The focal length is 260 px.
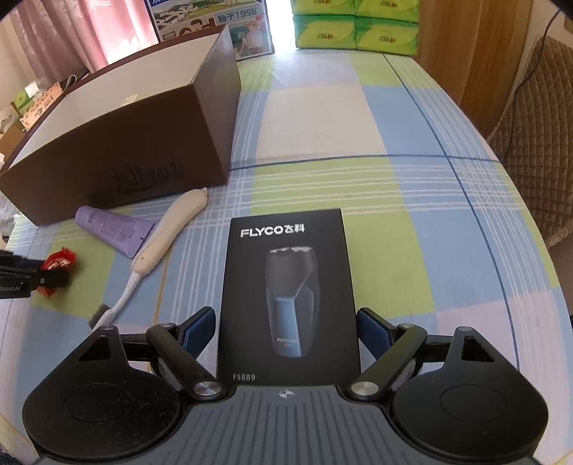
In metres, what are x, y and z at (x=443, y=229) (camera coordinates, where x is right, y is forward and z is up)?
(0.145, 0.218, 0.016)

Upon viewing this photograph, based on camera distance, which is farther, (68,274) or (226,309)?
(68,274)

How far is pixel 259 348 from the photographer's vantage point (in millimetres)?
117

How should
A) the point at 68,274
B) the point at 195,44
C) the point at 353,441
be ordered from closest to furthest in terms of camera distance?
the point at 353,441 → the point at 68,274 → the point at 195,44

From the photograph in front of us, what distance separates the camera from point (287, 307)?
0.412 feet

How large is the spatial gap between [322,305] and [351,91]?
0.353 meters

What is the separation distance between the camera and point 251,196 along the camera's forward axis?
261 mm

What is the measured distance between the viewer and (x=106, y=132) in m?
0.188

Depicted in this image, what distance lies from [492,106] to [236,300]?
38.94 inches

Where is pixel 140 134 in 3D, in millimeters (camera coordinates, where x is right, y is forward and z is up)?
(-131, 200, 101)

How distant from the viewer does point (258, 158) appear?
11.32 inches

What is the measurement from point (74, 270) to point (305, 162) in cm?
29.5

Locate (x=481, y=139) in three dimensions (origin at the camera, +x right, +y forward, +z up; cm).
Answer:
(27.2, 27.7, 14.9)

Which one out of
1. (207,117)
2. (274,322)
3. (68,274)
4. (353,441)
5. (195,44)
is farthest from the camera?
(195,44)

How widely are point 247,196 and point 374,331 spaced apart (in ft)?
0.629

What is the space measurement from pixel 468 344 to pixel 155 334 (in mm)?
110

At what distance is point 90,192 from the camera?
0.251 metres

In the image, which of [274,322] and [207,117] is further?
[207,117]

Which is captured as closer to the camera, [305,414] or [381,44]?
[305,414]

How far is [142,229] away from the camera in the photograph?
0.827ft

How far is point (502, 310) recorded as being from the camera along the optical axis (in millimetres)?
168

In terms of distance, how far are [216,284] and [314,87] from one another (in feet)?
1.091

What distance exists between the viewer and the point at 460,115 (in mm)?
305
